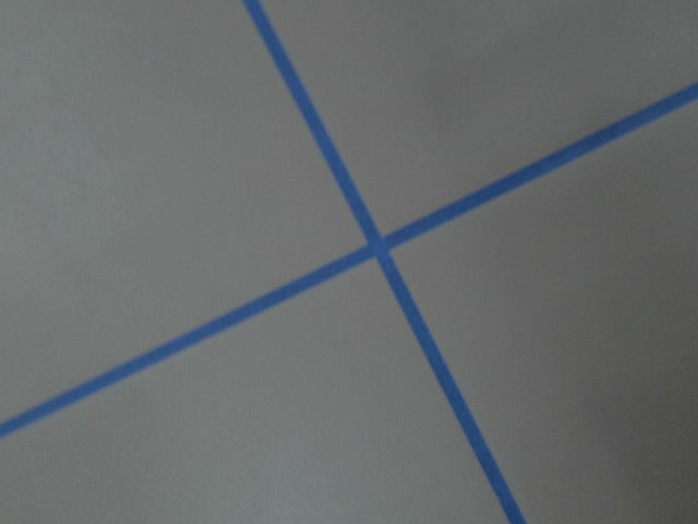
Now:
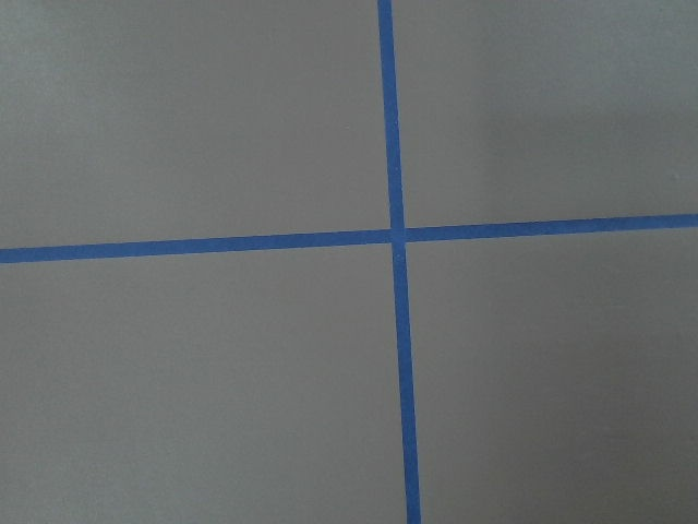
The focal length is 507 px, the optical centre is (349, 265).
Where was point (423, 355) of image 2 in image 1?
[454, 354]
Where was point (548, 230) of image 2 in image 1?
[532, 174]
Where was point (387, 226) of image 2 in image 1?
[364, 242]
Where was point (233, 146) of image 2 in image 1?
[185, 229]
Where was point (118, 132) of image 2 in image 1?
[78, 262]
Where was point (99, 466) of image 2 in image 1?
out of view
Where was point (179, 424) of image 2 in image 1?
[250, 506]
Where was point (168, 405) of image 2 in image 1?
[233, 493]
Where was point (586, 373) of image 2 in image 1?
[635, 306]
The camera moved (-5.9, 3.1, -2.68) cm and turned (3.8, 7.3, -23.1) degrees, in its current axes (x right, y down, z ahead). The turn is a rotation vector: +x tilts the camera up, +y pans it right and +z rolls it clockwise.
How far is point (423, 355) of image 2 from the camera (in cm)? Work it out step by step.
In image 1: (454, 354)
Lens distortion: small
Without the rotation = (454, 354) rotated by (-3.8, -7.3, 23.1) degrees = (341, 408)
Parallax in x = 341 - 423 = -82 px
Pixels from centre = 341 - 349 = -8 px
Depth = (focal length * move right - pixels from centre * move ahead) / parallax = (507 * (-5.9) - (-8) * (-2.68)) / (-82) = (-2991.3 - 21.44) / (-82) = -3012.74 / (-82) = 36.7 cm
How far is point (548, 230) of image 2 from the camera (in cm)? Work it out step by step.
In image 1: (532, 174)
Lens distortion: small
Without the rotation = (532, 174) rotated by (-3.8, -7.3, 23.1) degrees = (476, 273)
Parallax in x = 476 - 548 = -72 px
Pixels from centre = 476 - 349 = 127 px
Depth = (focal length * move right - pixels from centre * move ahead) / parallax = (507 * (-5.9) - 127 * (-2.68)) / (-72) = (-2991.3 - (-340.36)) / (-72) = -2650.94 / (-72) = 36.8 cm
